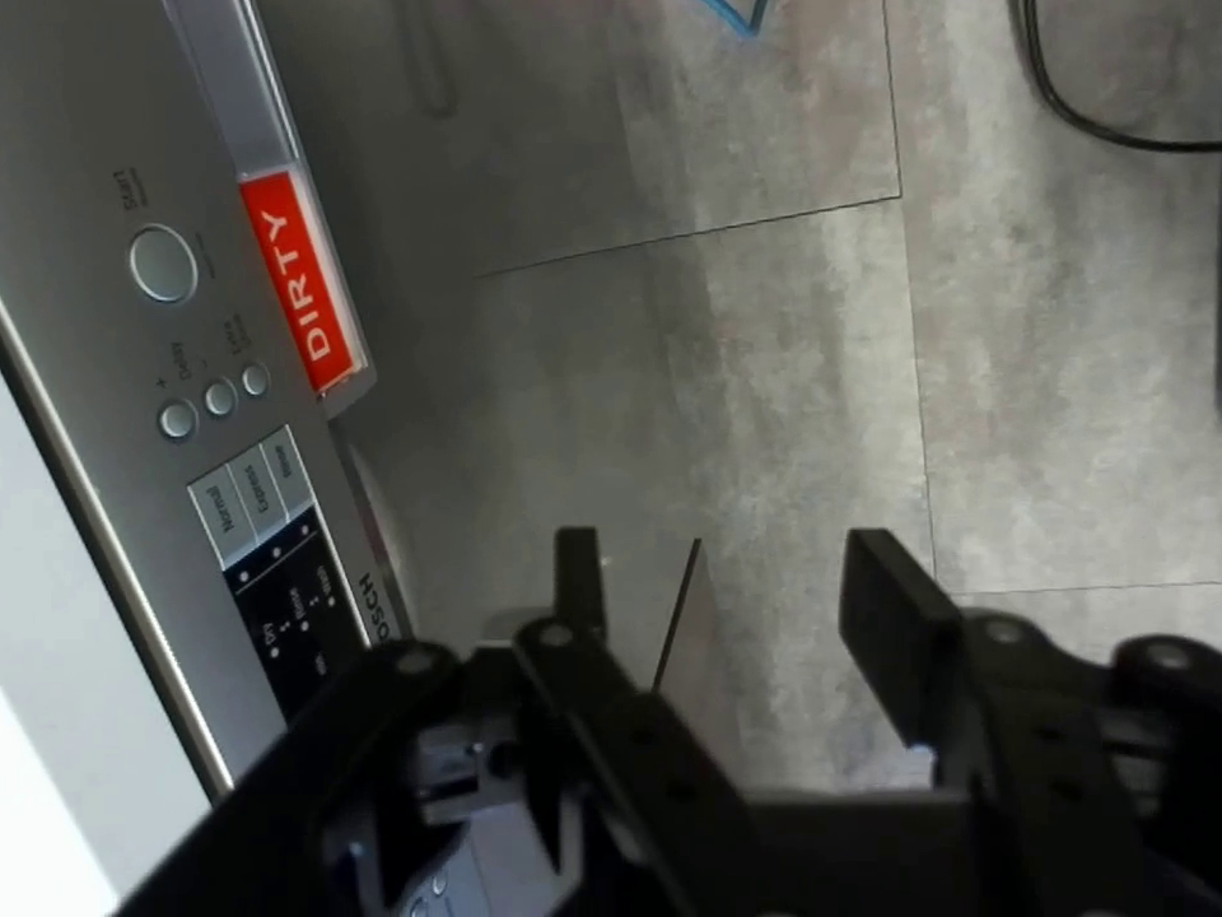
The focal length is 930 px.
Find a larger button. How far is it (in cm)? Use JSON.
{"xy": [163, 263], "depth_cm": 26.5}
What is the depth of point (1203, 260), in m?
0.842
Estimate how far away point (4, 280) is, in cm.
22.6
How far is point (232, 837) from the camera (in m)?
0.089
